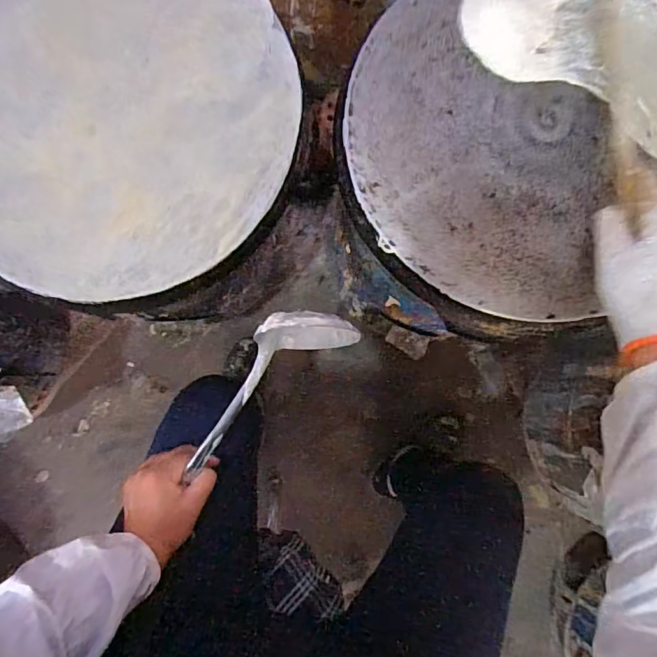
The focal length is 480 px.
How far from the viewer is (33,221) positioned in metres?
0.455

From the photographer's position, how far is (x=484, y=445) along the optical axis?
1.197 metres

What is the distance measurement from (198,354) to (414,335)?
0.620m

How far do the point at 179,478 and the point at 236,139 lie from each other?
0.349 metres

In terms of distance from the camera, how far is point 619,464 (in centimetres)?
37.3

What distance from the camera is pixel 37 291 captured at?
456 mm

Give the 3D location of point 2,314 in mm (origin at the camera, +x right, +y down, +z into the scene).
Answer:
(-493, -21, 692)

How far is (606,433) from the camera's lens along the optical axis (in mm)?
400

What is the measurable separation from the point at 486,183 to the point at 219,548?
1.625ft

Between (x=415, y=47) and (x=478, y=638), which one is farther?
(x=478, y=638)

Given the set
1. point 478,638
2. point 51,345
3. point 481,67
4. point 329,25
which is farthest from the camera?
point 329,25

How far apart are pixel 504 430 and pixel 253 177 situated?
0.941 m

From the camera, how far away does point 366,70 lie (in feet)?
1.659

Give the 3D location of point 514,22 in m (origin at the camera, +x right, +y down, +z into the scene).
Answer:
(0.180, -0.299, 0.493)

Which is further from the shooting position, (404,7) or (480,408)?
(480,408)

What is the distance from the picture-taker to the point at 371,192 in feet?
1.596

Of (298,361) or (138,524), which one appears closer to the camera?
(138,524)

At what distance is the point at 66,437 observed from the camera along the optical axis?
3.633 feet

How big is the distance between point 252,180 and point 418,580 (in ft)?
1.770

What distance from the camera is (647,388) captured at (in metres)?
0.349

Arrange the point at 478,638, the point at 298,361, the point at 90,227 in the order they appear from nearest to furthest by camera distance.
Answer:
the point at 90,227 → the point at 478,638 → the point at 298,361

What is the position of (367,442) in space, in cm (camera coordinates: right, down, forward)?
(8.8, 27.1, 112.9)

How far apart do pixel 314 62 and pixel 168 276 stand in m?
0.811
